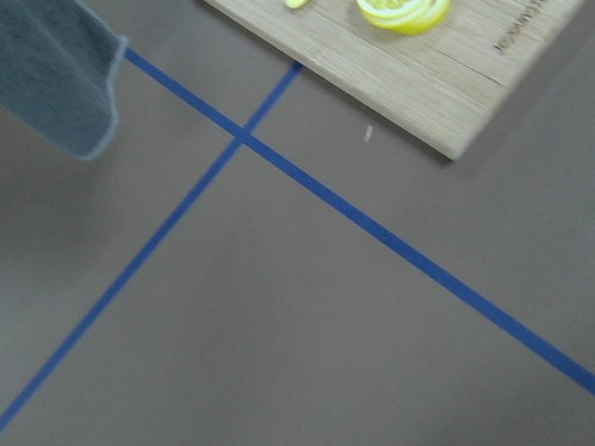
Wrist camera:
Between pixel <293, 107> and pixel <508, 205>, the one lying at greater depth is pixel <293, 107>.
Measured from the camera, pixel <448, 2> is 43.1 centimetres away.
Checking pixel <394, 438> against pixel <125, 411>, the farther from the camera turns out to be pixel <125, 411>.
